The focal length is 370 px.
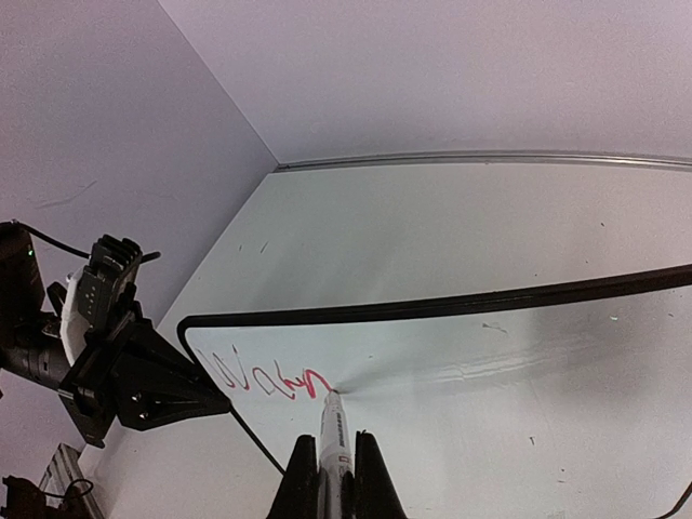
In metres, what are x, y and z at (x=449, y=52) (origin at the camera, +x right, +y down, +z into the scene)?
(0.142, -0.267, 0.414)

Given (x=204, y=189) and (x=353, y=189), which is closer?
(x=353, y=189)

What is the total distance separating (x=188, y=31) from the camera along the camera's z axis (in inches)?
22.94

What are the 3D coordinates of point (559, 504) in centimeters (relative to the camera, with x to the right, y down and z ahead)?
(13.1, 14.5, 16.2)

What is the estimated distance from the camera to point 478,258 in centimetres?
38.9

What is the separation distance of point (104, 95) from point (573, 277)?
0.730 metres

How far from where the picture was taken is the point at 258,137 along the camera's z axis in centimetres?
77.5

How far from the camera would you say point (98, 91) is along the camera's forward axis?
505 millimetres

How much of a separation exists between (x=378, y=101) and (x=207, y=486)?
580 millimetres

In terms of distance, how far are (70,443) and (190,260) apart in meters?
0.442

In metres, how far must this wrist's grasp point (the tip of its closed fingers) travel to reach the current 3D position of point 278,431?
0.152

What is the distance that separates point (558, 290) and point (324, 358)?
10.3cm

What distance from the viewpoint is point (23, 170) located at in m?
0.431

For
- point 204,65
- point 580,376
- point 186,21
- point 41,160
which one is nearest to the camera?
point 580,376

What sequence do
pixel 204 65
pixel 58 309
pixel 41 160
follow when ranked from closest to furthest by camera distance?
1. pixel 58 309
2. pixel 41 160
3. pixel 204 65

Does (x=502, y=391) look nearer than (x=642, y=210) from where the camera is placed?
Yes

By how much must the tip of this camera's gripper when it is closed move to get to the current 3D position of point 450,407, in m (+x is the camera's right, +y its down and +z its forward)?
(0.047, 0.013, 0.057)

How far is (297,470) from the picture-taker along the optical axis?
2.95 inches

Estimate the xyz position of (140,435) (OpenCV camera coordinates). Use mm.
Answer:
(-298, 263, 465)

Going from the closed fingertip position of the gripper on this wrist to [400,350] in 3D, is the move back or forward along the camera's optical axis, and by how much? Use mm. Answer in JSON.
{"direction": "forward", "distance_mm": 49}

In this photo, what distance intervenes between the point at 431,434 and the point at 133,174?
0.630 m

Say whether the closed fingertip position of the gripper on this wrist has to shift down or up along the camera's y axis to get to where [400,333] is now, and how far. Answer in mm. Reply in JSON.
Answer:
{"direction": "up", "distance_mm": 24}

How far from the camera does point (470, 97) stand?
17.89 inches

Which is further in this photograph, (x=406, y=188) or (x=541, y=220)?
(x=406, y=188)

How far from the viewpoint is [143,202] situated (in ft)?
1.980

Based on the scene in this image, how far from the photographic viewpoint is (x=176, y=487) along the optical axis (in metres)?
0.375

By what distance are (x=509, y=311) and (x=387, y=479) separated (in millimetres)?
70
